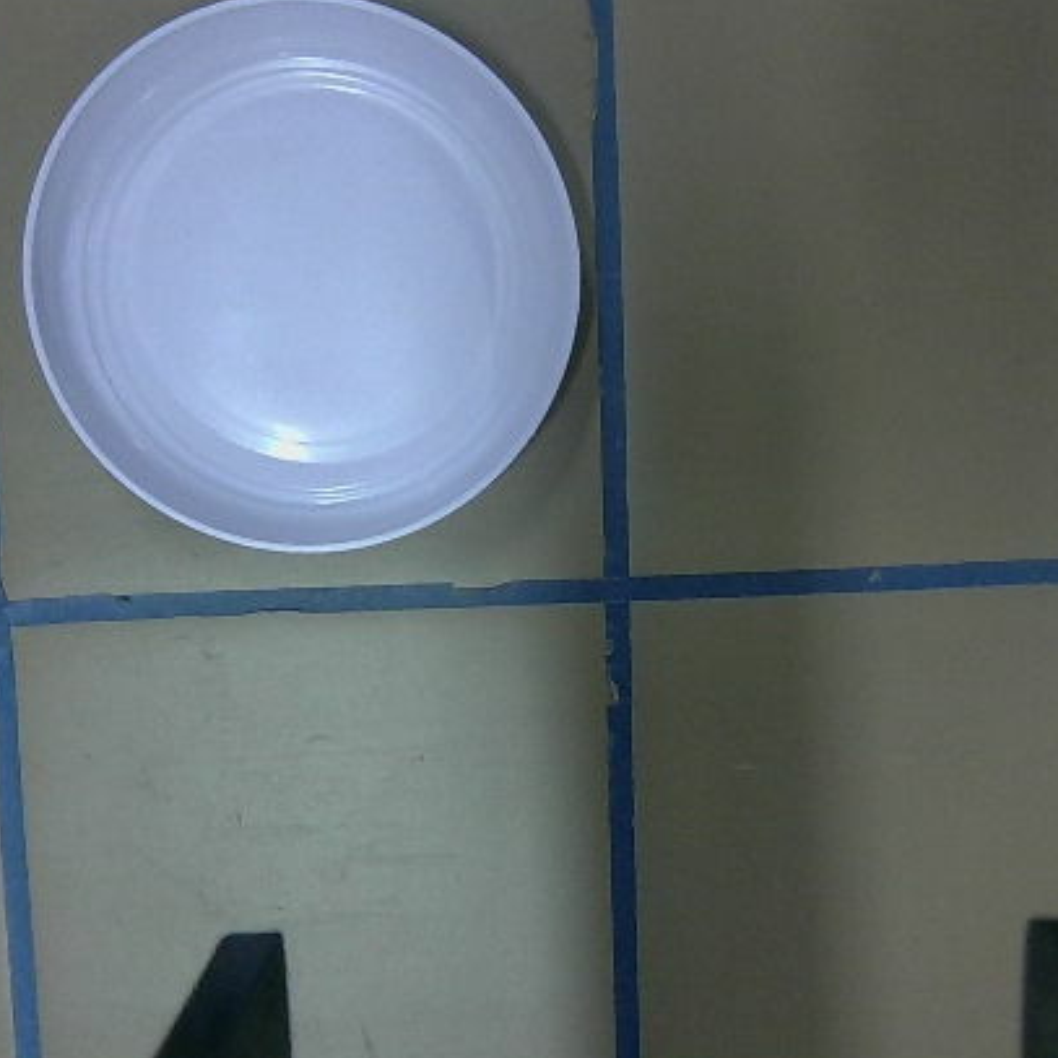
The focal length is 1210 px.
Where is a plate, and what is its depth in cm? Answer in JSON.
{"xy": [302, 279], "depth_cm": 45.4}
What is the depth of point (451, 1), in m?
0.451
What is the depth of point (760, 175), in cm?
46.1
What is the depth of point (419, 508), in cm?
44.7
